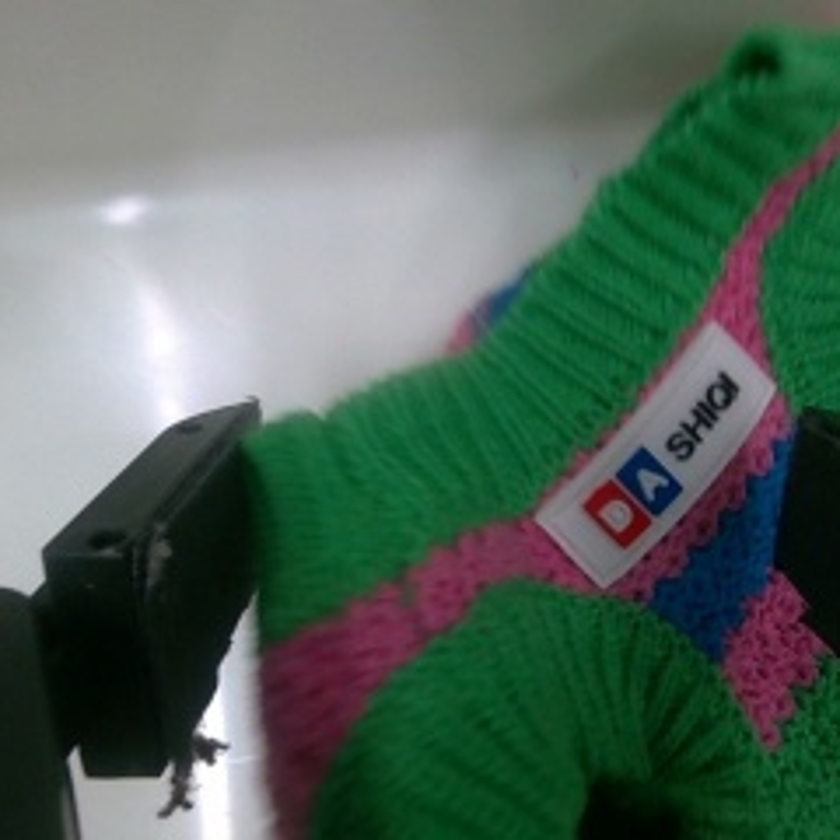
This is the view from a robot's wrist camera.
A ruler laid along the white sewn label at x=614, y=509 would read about three centimetres.
